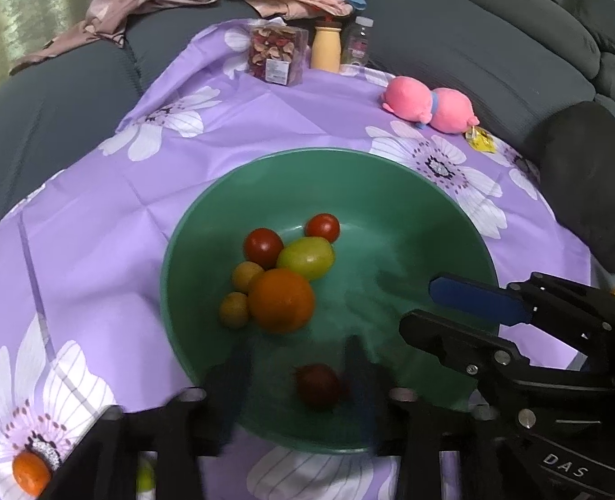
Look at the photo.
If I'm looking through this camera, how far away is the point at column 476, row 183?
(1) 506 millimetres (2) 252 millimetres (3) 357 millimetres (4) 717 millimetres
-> 3
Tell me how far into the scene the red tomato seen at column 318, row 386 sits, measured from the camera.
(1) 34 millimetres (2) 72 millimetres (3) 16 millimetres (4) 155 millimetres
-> 4
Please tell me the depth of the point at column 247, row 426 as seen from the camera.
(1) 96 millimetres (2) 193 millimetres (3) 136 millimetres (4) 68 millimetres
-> 1
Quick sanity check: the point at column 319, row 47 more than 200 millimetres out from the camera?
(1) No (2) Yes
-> 2
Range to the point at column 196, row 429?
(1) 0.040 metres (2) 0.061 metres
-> 2
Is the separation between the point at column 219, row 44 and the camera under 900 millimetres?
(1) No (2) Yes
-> 2
